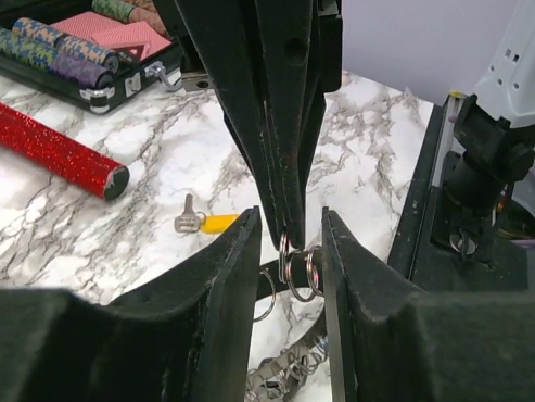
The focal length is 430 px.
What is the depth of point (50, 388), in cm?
3.5
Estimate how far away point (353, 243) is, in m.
0.110
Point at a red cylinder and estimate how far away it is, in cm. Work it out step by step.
Pixel: (68, 159)
Opposite edges: (35, 161), (51, 129)
Size in the image = √((51 - 35)² + (161 - 129)²) = 36 px
Actual size ≈ 3.7 cm
Depth = focal length × actual size / size in the image = 430 × 3.7 / 36 = 44.2 cm
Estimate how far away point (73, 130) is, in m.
0.497
